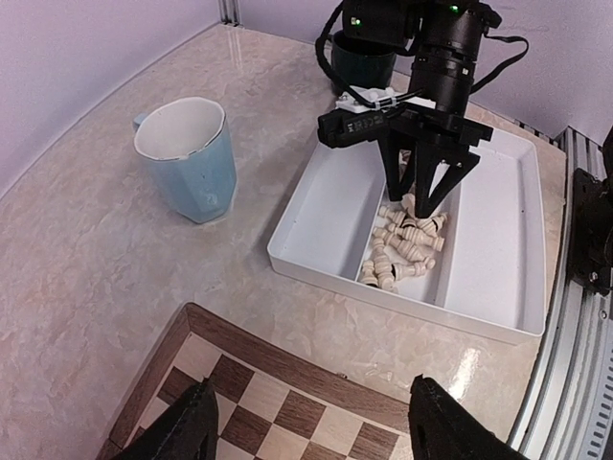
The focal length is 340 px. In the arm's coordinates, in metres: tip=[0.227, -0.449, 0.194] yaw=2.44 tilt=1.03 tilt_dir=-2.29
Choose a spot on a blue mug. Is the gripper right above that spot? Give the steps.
Blue mug: pixel (182, 141)
Where the gripper would land: (308, 415)
Offset right in the image ≈ -0.120 m
Offset up in the image ≈ 0.239 m
Image right, in the arm's axes = (cos(yaw), sin(yaw)) = (cos(2.44), sin(2.44)) = (-0.764, 0.645)
Image up, in the arm's axes = (-sin(yaw), cos(yaw)) = (-0.645, -0.764)
Move = offset right × image right + offset up × image up = -0.120 × (-0.764, 0.645) + 0.239 × (-0.645, -0.764) = (-0.062, -0.260) m
Goal = tip + move = (0.227, -0.449) + (-0.062, -0.260) = (0.165, -0.709) m
Distance to move = √((-0.062)² + (-0.260)²) = 0.267 m
Lined up (within 0.02 m)? 0.267 ≥ 0.02, so no
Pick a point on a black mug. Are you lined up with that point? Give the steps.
Black mug: pixel (362, 62)
Where the gripper would land: (308, 415)
Offset right in the image ≈ 0.076 m
Offset up in the image ≈ 0.377 m
Image right, in the arm's axes = (cos(yaw), sin(yaw)) = (cos(2.44), sin(2.44)) = (-0.764, 0.645)
Image up, in the arm's axes = (-sin(yaw), cos(yaw)) = (-0.645, -0.764)
Move = offset right × image right + offset up × image up = 0.076 × (-0.764, 0.645) + 0.377 × (-0.645, -0.764) = (-0.301, -0.239) m
Goal = tip + move = (0.227, -0.449) + (-0.301, -0.239) = (-0.074, -0.688) m
Distance to move = √((-0.301)² + (-0.239)²) = 0.384 m
Lined up (within 0.02 m)? 0.384 ≥ 0.02, so no
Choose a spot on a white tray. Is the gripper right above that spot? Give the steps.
White tray: pixel (484, 289)
Where the gripper would land: (308, 415)
Offset right in the image ≈ 0.178 m
Offset up in the image ≈ 0.104 m
Image right, in the arm's axes = (cos(yaw), sin(yaw)) = (cos(2.44), sin(2.44)) = (-0.764, 0.645)
Image up, in the arm's axes = (-sin(yaw), cos(yaw)) = (-0.645, -0.764)
Move = offset right × image right + offset up × image up = 0.178 × (-0.764, 0.645) + 0.104 × (-0.645, -0.764) = (-0.203, 0.035) m
Goal = tip + move = (0.227, -0.449) + (-0.203, 0.035) = (0.024, -0.414) m
Distance to move = √((-0.203)² + 0.035²) = 0.206 m
Lined up (within 0.02 m)? 0.206 ≥ 0.02, so no
